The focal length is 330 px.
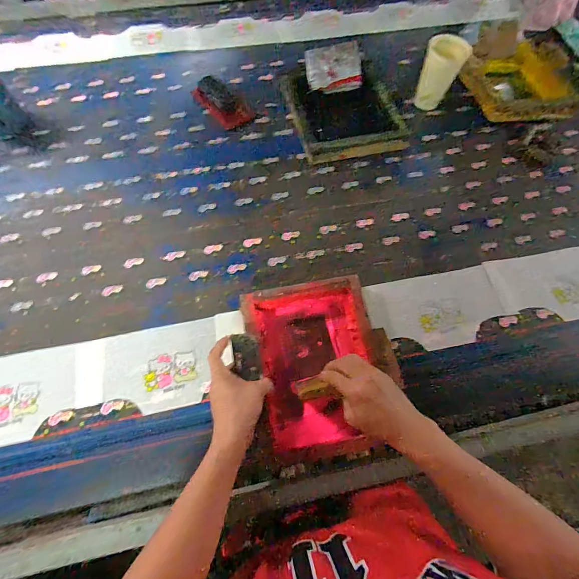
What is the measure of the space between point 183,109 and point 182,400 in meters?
0.69

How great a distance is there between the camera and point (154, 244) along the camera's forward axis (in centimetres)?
64.2

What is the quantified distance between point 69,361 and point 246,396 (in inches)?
12.30

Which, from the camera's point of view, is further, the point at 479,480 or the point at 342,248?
the point at 342,248

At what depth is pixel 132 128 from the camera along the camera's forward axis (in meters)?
0.78

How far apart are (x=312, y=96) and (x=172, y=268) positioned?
0.53m

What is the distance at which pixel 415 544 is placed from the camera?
37.6 cm

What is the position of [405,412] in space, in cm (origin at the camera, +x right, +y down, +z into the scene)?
(15.1, 16.0, 43.1)

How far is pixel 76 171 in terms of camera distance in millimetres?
721

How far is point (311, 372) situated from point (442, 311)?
0.26 m

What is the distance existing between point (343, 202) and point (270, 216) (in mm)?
161

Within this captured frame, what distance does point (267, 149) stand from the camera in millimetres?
755

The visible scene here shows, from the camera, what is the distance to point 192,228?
65.6 cm

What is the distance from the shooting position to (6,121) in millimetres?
737

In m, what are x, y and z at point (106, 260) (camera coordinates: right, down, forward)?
(-0.345, -0.055, 0.625)

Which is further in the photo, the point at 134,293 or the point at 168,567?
the point at 134,293

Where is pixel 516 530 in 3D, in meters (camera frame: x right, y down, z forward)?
(0.243, 0.258, 0.355)

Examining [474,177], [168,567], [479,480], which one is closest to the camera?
[168,567]

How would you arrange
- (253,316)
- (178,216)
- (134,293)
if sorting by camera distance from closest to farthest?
(253,316)
(134,293)
(178,216)

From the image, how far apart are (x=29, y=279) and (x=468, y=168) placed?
0.93 metres

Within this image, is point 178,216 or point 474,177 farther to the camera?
point 474,177

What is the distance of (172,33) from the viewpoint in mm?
906

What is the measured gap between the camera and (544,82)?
833 millimetres
